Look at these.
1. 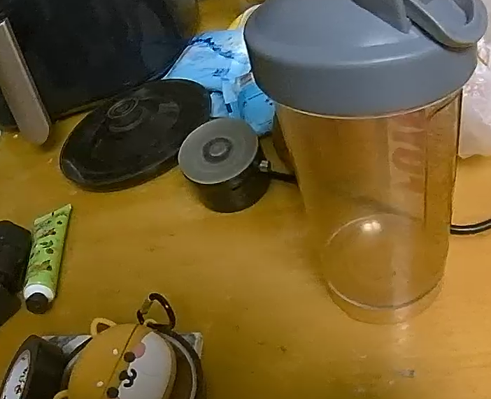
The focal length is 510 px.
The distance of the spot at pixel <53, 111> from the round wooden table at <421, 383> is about 40.8 cm.
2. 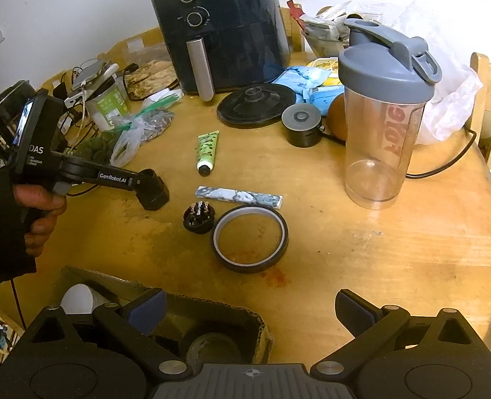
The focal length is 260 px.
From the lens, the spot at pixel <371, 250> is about 25.3 cm away.
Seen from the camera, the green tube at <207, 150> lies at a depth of 39.1 cm.
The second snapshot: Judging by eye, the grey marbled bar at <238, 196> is 33.2 cm from the camera.
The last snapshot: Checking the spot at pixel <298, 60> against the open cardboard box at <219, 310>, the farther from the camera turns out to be the spot at pixel <298, 60>.
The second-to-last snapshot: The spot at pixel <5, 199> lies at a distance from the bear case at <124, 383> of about 27.2 cm.
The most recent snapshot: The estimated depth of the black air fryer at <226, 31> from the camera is 42.9 cm.
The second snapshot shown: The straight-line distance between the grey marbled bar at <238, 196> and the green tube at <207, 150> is 10.3 cm.
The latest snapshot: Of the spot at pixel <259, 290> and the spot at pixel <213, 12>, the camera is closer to the spot at pixel <259, 290>.
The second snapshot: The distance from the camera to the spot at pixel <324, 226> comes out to 28.5 cm.
